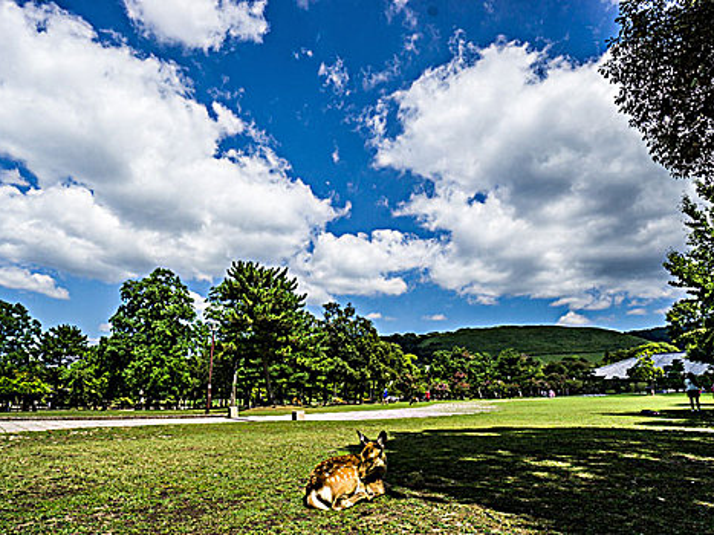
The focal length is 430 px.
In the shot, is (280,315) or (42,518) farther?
(280,315)

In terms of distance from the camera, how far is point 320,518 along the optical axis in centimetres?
481

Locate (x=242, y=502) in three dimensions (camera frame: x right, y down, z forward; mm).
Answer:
(-1498, 3038, 5548)

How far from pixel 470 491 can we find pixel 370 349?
47304mm

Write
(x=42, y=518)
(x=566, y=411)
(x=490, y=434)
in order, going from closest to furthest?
(x=42, y=518) < (x=490, y=434) < (x=566, y=411)

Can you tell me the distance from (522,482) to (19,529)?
253 inches

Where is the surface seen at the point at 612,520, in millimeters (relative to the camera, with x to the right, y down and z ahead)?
(2654, 2652, 4694)

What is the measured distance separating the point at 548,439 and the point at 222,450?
28.5 feet

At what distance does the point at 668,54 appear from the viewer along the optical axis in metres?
8.89

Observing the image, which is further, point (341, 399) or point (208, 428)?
point (341, 399)

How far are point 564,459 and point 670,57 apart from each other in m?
8.11

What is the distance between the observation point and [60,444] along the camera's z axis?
12.2m

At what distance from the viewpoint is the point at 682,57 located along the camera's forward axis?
28.0 ft

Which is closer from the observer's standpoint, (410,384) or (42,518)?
(42,518)

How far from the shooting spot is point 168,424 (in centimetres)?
1992

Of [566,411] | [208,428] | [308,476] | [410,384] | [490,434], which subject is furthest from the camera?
[410,384]

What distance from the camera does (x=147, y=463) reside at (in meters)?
8.64

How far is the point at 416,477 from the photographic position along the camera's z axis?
7020mm

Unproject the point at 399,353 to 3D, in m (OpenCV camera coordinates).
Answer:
(5.87, 12.31, 62.10)

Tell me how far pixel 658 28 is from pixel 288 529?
1098cm

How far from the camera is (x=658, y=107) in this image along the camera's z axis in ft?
31.1

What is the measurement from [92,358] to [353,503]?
49.6 meters

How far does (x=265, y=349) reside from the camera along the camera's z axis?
120ft
